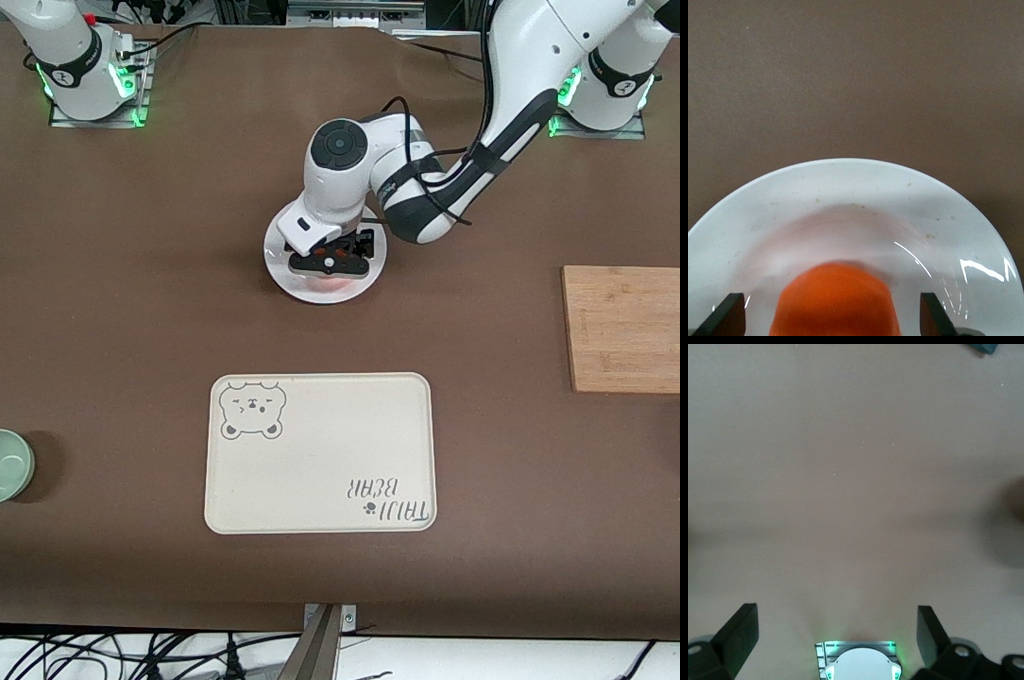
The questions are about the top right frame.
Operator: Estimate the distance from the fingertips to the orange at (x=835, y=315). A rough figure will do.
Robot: About 1 centimetre.
